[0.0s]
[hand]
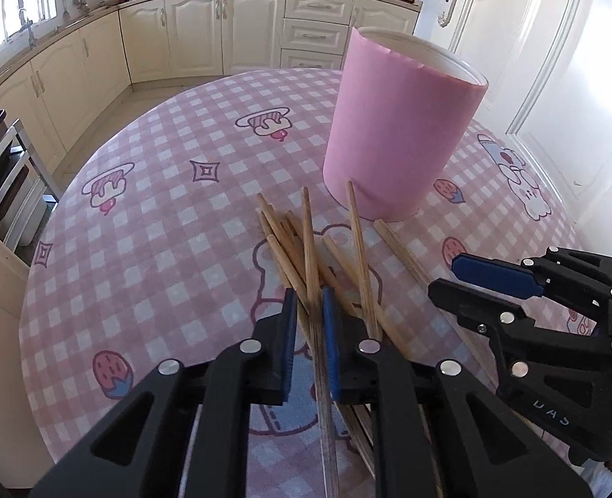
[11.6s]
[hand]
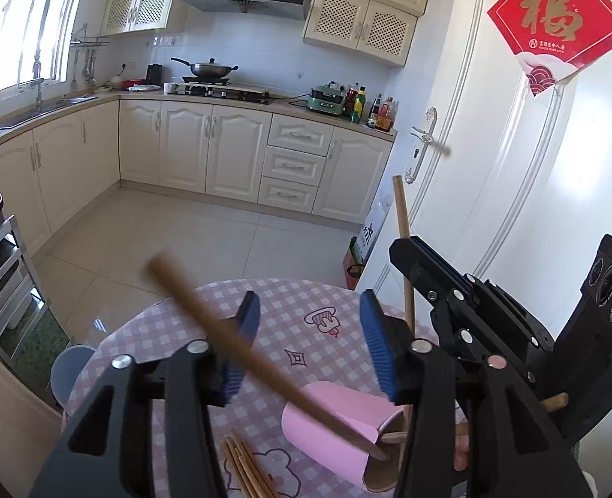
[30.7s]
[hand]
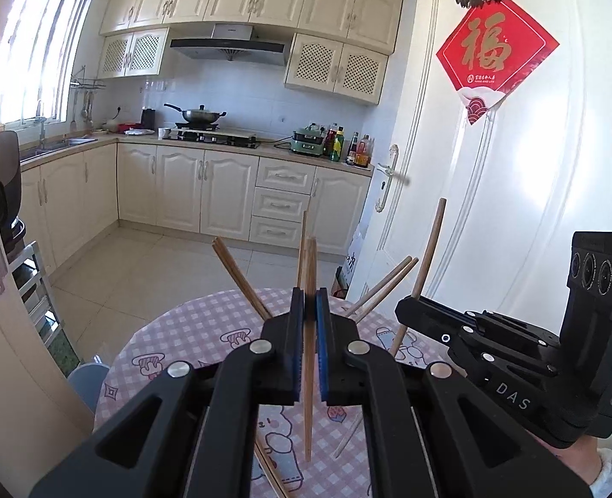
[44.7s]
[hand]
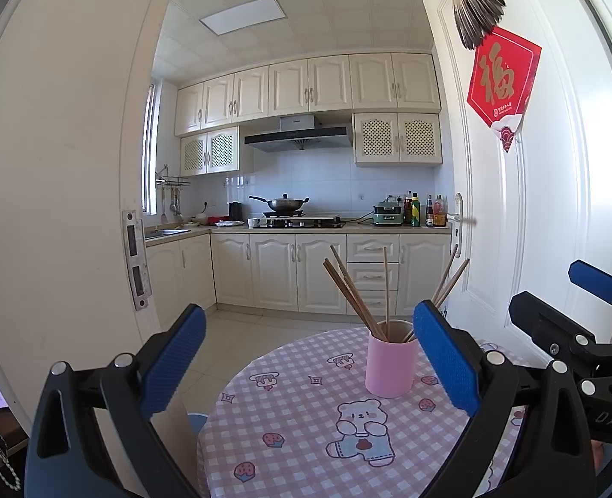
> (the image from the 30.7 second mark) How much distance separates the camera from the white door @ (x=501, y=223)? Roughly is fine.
433 mm.
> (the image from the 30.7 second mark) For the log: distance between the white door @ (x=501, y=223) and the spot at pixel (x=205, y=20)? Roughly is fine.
2195 mm.
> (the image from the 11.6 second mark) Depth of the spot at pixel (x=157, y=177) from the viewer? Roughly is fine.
1748 mm.
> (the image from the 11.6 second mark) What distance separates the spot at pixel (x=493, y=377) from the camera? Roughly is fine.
62 mm.
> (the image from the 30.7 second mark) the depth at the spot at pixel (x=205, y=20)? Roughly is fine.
1317 mm.
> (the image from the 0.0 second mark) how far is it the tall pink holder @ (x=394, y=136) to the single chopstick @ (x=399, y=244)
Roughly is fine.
74 mm.
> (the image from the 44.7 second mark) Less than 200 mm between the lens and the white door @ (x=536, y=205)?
No.
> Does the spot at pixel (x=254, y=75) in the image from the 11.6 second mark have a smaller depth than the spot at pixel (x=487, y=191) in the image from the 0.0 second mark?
No.
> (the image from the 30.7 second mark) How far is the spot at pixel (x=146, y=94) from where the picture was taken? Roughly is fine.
1843 mm.
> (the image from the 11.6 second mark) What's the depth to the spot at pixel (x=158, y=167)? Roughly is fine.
1695 mm.
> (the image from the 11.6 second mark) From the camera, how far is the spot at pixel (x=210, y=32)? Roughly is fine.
1501 mm.
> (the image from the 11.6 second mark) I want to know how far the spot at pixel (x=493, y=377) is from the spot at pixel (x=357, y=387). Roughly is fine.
265 mm.
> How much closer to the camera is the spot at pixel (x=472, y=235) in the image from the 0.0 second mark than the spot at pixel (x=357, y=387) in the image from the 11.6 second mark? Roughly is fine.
115 mm.
